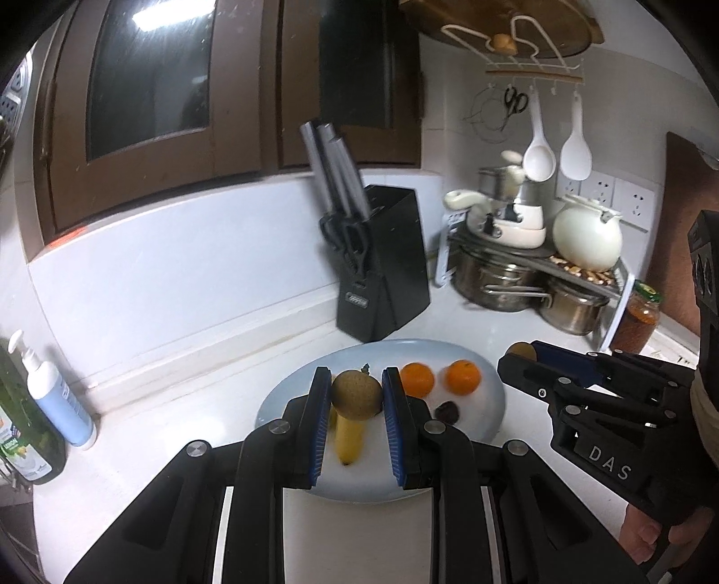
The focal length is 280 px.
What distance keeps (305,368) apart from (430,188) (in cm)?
45.3

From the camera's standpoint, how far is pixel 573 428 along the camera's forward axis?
0.223 feet

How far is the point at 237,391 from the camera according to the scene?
1.126ft

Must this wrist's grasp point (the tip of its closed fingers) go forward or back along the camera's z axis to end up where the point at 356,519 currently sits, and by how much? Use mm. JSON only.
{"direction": "forward", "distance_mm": 69}

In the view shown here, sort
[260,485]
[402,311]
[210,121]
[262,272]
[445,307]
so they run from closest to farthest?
[260,485] < [210,121] < [262,272] < [402,311] < [445,307]

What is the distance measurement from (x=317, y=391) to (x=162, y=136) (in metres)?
0.38

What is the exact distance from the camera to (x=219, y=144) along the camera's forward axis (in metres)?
0.29

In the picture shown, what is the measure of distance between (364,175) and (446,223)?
196 millimetres

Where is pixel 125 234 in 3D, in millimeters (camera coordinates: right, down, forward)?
(-281, -85, 241)

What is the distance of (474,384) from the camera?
31.6cm

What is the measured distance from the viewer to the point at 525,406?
305mm

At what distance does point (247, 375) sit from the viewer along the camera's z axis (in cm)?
37.4

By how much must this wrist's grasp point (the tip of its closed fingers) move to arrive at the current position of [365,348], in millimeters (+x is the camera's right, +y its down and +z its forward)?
(14, 28, 261)

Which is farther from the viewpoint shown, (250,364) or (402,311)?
(402,311)

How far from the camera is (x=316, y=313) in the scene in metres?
0.47

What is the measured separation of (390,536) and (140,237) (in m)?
0.42

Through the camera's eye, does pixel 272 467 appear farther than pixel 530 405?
No

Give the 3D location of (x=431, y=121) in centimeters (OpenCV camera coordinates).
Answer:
(17.6, -42.7, 52.1)

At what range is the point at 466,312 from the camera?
1.698 ft

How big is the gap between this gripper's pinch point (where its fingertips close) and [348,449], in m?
0.16

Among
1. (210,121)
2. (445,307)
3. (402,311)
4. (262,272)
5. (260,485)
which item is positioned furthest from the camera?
(445,307)

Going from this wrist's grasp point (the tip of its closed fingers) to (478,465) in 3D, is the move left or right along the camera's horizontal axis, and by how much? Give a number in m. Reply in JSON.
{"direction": "right", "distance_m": 0.035}

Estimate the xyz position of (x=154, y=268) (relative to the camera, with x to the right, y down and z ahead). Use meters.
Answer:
(-0.258, -0.046, 0.284)

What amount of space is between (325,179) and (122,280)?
29.6cm

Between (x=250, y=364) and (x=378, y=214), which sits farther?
(x=250, y=364)

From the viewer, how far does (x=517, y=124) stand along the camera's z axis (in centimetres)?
41.8

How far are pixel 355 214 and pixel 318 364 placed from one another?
0.20m
